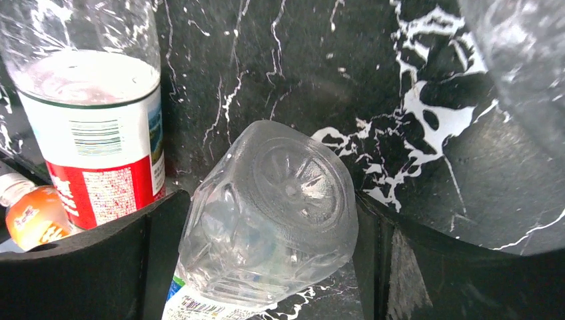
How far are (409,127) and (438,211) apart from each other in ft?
0.151

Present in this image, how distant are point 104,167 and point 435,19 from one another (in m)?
0.162

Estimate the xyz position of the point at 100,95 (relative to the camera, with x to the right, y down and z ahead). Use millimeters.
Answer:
(-80, -30, 126)

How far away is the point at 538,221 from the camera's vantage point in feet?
0.400

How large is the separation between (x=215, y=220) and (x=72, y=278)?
0.058m

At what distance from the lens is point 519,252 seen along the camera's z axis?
0.132 meters

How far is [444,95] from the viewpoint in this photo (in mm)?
113

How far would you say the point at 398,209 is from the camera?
148 mm

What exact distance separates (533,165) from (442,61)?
0.179 ft

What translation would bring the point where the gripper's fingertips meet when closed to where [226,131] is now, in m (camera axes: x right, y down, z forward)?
(-0.025, -0.036, 0.022)

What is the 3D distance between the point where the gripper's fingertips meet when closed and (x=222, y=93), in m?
0.062

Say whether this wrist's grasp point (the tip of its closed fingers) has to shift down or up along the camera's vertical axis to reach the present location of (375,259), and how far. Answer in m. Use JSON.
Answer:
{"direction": "down", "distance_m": 0.018}

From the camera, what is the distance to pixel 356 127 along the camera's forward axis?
13.6cm

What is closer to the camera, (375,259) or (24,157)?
(375,259)

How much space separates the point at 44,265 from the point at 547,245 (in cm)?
17.8

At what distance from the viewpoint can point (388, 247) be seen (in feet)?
0.307

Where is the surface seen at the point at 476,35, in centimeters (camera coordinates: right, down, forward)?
(6.8, -4.5, 10.0)

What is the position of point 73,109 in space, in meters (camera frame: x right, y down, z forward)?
(-0.090, -0.023, 0.123)

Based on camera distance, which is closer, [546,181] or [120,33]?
[546,181]

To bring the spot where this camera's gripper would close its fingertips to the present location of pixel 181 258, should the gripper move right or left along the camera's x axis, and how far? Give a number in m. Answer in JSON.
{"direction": "left", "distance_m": 0.039}

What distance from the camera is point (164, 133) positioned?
0.198 m

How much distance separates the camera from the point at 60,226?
0.238 meters

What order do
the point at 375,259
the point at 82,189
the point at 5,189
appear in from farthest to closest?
the point at 5,189
the point at 82,189
the point at 375,259

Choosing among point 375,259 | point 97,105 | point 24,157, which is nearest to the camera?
point 375,259

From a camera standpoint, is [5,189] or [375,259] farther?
[5,189]

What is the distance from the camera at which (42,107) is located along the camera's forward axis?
0.124m

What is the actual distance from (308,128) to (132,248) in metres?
0.094
